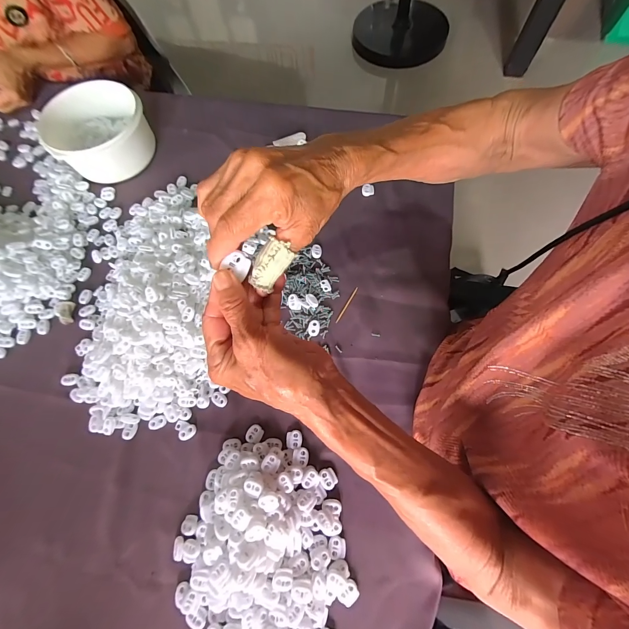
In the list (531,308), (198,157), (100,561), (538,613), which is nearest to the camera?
(538,613)

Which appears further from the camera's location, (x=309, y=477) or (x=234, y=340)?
(x=309, y=477)

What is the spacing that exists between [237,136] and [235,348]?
1.696ft

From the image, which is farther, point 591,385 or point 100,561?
point 100,561

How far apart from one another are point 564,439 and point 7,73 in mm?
943

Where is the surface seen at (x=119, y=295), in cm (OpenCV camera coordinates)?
(-26.6, -2.6, 41.5)

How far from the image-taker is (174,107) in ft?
1.840

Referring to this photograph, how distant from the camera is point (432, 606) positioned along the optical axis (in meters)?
0.313

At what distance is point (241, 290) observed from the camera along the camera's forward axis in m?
0.211

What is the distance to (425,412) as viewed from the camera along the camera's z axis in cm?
36.2

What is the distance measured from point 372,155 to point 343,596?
42.7 cm

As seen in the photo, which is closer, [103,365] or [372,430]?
[372,430]

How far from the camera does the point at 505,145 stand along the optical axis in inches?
11.53

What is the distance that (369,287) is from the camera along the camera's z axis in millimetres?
446

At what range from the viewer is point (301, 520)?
338mm

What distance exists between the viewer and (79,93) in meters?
0.499

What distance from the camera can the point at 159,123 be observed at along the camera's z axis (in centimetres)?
55.1

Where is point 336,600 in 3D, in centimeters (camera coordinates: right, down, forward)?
(2.3, 30.2, 32.2)

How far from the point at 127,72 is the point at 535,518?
40.60 inches

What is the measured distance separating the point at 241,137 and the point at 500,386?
1.891 ft

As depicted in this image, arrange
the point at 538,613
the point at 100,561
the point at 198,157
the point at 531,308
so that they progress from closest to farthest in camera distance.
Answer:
the point at 538,613, the point at 531,308, the point at 100,561, the point at 198,157

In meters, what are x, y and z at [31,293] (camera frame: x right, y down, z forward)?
(-0.411, -0.030, 0.443)

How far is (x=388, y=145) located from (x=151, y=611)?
20.31 inches
